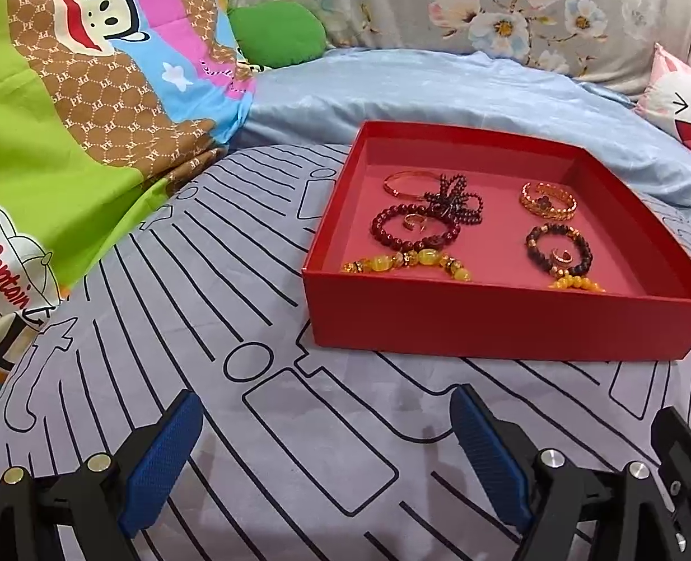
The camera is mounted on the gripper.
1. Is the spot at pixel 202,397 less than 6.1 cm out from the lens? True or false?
false
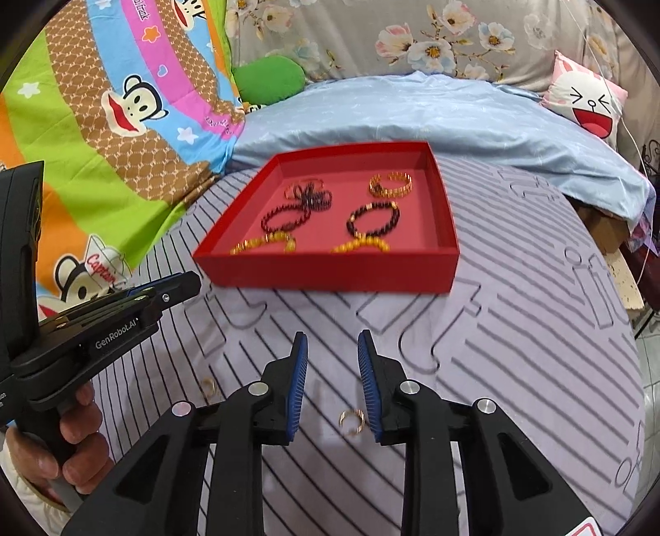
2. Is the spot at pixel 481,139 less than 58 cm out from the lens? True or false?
true
